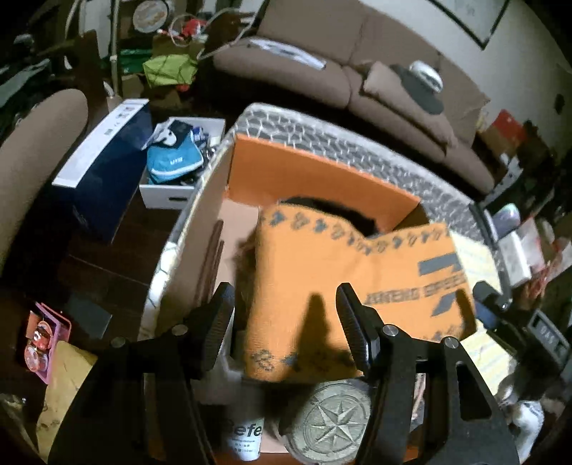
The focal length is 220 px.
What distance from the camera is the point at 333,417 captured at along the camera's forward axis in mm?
114

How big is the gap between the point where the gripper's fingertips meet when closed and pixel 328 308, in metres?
0.032

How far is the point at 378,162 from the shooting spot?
44.3cm

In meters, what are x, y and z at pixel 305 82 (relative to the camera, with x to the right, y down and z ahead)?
(0.086, -0.595, 0.743)

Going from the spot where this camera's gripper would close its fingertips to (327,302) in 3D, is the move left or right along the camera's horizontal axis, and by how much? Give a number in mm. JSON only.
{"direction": "right", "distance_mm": 28}

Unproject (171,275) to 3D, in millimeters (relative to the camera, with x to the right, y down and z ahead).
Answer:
(-65, 26, 115)

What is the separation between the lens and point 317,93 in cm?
77.6

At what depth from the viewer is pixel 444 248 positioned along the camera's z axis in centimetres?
18.3

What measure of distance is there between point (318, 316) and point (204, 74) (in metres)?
1.080

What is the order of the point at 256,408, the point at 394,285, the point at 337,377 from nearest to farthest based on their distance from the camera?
the point at 337,377 < the point at 256,408 < the point at 394,285

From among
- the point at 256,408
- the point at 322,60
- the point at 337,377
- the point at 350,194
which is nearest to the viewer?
the point at 337,377

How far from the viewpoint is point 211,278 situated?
20.4 centimetres

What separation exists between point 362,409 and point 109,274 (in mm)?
692

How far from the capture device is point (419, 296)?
166 millimetres

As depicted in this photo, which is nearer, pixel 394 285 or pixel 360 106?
pixel 394 285

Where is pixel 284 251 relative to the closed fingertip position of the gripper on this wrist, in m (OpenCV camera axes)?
(0.000, -0.021, 0.018)

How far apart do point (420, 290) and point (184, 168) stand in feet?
2.133

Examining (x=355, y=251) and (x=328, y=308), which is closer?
(x=328, y=308)

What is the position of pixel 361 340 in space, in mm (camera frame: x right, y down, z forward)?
(29, 41, 72)

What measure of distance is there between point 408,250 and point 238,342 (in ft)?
0.580

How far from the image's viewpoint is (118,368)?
0.046m

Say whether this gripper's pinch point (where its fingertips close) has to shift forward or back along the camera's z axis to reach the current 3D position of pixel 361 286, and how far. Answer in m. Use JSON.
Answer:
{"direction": "forward", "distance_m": 0.029}

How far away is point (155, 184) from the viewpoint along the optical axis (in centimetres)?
58.6

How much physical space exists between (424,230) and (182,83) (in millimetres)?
1159

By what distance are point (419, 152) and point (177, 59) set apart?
1.256 metres

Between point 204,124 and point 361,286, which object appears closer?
point 361,286

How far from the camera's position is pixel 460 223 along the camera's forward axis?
45.7 centimetres
